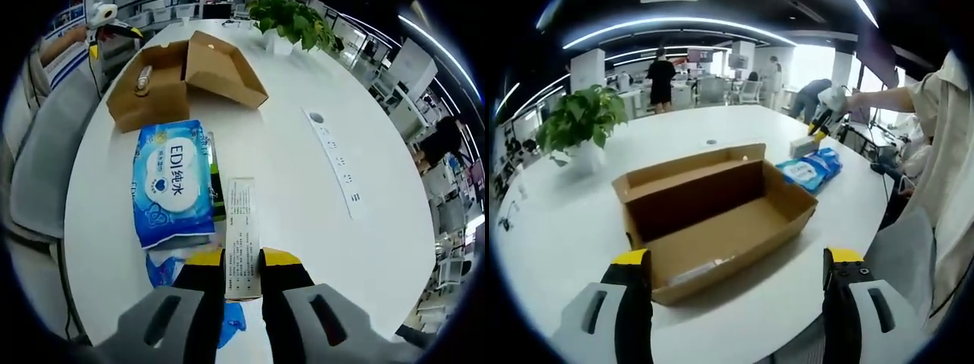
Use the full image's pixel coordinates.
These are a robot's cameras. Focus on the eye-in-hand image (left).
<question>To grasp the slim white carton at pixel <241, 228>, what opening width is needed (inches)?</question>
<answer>Approximately 1.0 in.</answer>
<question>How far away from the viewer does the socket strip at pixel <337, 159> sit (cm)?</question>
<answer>Approximately 29.6 cm.</answer>
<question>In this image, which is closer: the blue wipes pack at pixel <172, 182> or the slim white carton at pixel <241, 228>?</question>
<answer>The slim white carton.</answer>
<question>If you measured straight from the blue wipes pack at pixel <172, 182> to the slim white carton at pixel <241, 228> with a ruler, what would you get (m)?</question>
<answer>Approximately 0.113 m.</answer>
